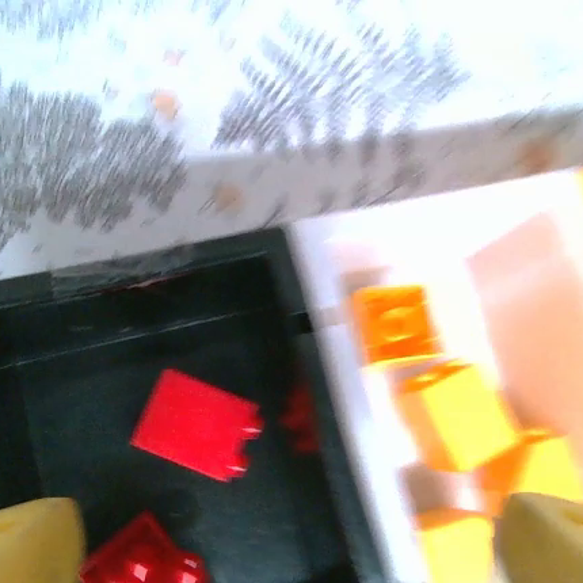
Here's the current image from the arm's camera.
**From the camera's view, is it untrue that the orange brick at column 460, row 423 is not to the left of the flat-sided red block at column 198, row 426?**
No

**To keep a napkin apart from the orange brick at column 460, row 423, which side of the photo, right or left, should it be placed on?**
Left

